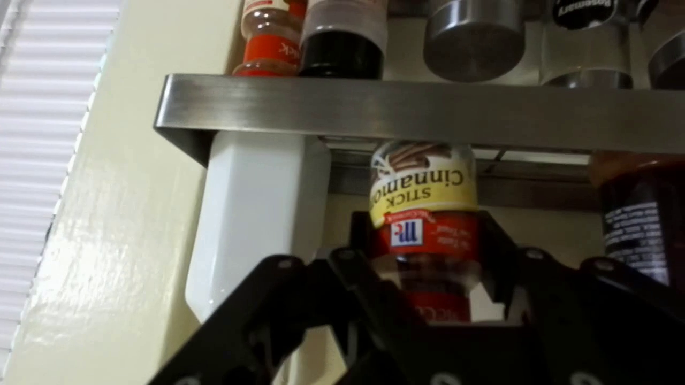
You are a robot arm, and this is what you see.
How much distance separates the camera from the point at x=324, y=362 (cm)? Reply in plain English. In camera coordinates, the point at x=324, y=362 has a depth of 21.2 cm.
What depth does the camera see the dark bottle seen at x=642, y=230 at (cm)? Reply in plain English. From the lens, the dark bottle seen at x=642, y=230 is about 15.0 cm away.
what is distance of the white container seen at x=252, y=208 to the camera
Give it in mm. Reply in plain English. In camera coordinates, the white container seen at x=252, y=208 has a depth of 167 mm.
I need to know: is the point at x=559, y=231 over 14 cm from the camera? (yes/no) yes
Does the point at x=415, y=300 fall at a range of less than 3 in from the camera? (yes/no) no
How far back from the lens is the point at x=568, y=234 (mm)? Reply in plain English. The depth of the point at x=568, y=234 is 220 mm.
